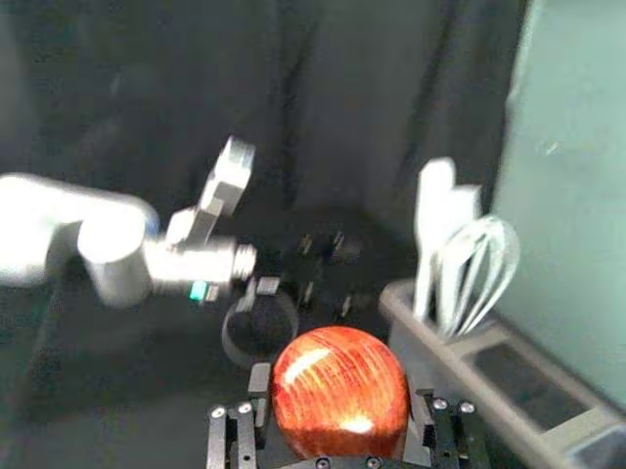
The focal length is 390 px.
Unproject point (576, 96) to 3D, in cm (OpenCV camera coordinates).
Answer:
(48.6, -25.6, 70.2)

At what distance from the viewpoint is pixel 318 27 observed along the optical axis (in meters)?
0.733

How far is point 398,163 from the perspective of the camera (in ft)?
2.935

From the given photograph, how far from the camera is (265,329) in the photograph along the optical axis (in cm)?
52.0

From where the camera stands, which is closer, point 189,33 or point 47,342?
point 47,342

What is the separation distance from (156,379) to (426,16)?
0.787m

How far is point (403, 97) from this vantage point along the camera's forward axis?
82.3 centimetres

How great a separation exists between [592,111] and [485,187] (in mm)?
243

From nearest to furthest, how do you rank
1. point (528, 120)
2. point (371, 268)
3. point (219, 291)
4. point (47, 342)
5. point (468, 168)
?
point (219, 291)
point (47, 342)
point (371, 268)
point (528, 120)
point (468, 168)

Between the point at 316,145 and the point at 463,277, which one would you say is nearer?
the point at 463,277

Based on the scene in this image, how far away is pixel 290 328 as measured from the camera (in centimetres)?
52.3

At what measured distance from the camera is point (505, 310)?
92.5cm

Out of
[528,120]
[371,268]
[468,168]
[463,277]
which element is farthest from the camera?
[468,168]

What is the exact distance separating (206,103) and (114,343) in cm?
47.4

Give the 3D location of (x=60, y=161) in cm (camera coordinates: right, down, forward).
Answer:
(-47.4, -13.8, 71.7)

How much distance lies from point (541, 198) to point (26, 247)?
0.867 meters

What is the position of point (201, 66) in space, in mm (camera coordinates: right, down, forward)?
(-206, -312, 709)

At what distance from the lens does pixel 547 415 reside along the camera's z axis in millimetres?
217

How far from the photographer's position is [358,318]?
21.65 inches

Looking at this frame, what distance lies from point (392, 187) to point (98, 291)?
25.66 inches

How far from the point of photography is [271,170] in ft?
2.721

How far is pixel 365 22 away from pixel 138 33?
417 millimetres

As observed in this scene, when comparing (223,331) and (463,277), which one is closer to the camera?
(463,277)
